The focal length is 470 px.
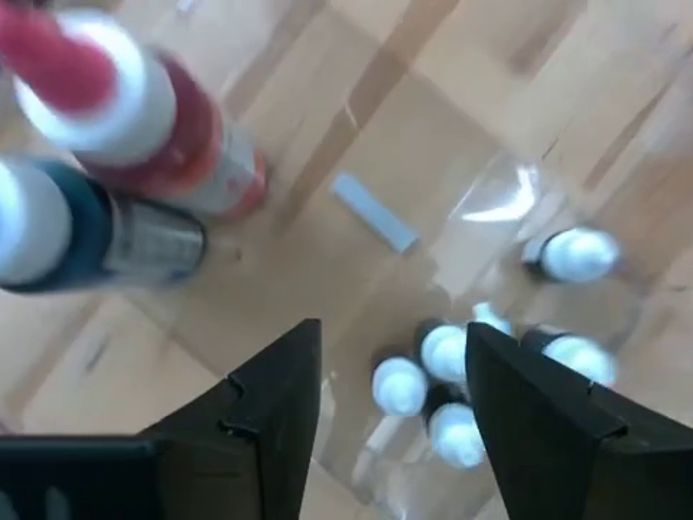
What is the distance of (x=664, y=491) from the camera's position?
48 mm

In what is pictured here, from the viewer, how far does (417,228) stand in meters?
0.192

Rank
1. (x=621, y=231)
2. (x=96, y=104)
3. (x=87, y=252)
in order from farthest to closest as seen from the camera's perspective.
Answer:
(x=621, y=231)
(x=87, y=252)
(x=96, y=104)

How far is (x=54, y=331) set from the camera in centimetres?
19.9

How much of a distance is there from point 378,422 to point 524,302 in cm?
7.7

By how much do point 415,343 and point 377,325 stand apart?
0.055 ft

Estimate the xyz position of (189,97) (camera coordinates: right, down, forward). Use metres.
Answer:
(-0.038, -0.039, 0.114)

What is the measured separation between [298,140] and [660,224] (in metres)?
0.153

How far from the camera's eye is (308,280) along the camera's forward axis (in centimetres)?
19.4

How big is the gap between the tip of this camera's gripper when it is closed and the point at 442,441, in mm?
57

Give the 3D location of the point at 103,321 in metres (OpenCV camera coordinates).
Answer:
(-0.102, 0.026, 0.198)

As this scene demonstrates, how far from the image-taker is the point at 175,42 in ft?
0.663

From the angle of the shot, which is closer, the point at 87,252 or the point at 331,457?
the point at 87,252

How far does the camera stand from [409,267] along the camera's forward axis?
0.629 feet

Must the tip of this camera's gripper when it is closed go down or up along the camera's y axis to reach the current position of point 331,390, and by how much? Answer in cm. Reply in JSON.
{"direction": "down", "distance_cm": 3.4}

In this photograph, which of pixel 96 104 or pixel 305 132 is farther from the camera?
pixel 305 132

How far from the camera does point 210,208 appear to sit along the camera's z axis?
0.164 m

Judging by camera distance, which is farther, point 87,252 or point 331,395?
point 331,395

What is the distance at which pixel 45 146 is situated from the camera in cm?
20.3

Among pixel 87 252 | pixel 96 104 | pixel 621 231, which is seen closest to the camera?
pixel 96 104

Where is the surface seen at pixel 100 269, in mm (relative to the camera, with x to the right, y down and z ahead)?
(-64, 2, 124)

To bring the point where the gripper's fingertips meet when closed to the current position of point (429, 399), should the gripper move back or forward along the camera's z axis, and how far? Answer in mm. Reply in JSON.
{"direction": "forward", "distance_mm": 57}

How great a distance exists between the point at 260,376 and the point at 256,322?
0.121 meters

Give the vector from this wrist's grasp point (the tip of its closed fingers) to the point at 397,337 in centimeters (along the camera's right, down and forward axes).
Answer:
(0.8, 1.2, 8.2)

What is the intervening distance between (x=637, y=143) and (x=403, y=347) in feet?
0.420

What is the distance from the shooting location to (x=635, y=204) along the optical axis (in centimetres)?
18.7

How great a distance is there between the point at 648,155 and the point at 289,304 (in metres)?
0.160
